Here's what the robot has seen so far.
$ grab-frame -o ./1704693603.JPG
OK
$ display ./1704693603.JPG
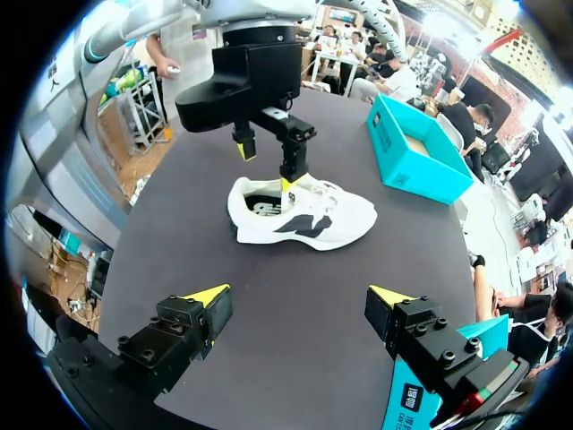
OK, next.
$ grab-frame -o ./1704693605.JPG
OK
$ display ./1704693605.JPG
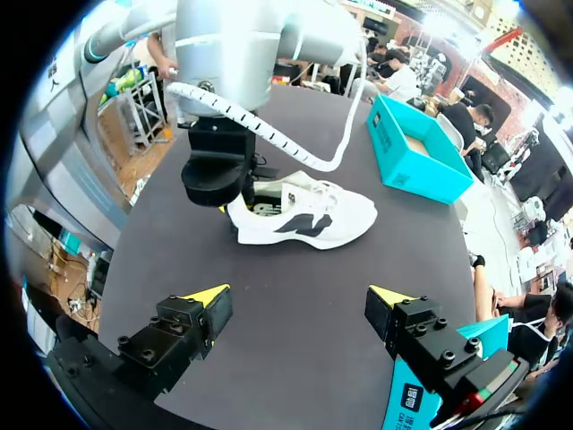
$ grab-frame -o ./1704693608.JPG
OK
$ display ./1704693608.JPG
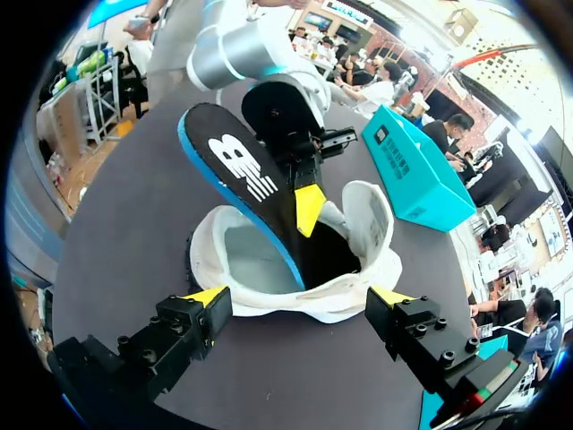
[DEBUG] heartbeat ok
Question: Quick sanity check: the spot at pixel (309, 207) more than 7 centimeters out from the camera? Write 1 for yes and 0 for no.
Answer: 1

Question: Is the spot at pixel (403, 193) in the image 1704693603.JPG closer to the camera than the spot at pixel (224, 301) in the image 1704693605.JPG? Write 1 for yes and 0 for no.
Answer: 0

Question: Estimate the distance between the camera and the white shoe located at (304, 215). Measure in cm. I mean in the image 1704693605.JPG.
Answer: 29.8 centimeters.

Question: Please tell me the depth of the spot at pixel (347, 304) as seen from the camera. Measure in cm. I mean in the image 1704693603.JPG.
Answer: 31.7 centimeters.

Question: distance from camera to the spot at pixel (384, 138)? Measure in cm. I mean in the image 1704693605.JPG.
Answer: 49.2 centimeters.

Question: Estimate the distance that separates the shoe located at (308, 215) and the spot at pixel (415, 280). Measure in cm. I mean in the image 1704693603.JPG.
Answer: 29.6 centimeters.

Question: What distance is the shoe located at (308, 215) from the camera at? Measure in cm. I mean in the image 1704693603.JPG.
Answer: 30.5 centimeters.

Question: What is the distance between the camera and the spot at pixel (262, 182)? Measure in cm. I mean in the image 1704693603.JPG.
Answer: 31.8 centimeters.

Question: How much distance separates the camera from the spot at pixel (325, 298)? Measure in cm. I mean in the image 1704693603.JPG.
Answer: 31.9 centimeters.

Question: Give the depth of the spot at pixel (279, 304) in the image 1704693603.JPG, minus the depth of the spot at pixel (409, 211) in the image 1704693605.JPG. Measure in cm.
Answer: -15.4 centimeters.

